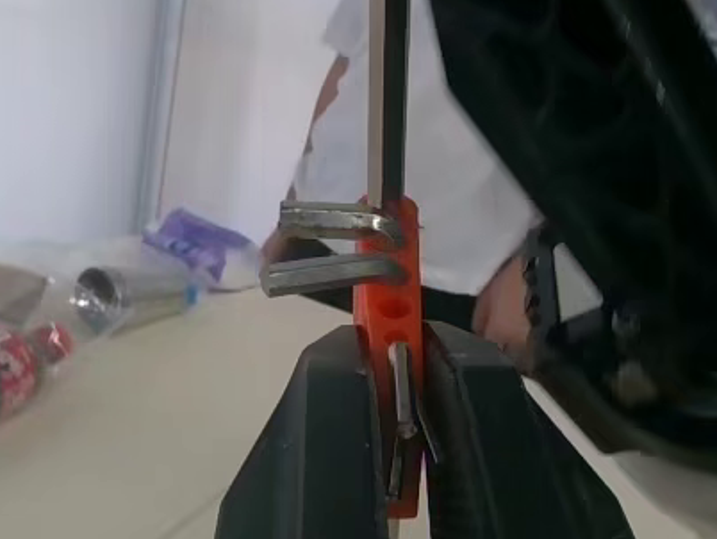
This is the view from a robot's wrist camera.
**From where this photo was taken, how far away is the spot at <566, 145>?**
7.9 centimeters

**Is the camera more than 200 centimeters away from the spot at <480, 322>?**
No

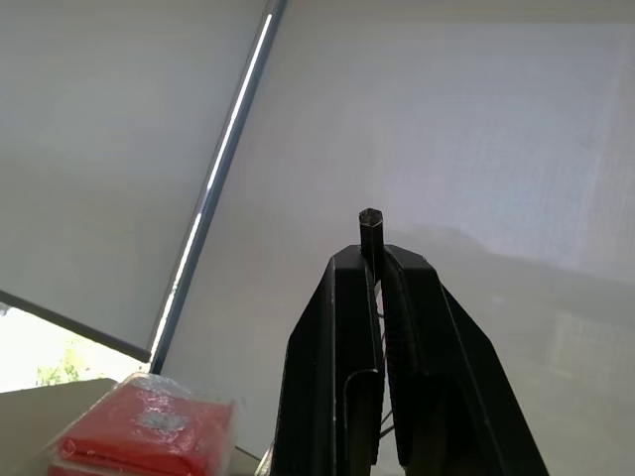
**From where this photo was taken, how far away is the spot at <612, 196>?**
55.3 centimeters

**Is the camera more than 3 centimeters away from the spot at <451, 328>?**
Yes

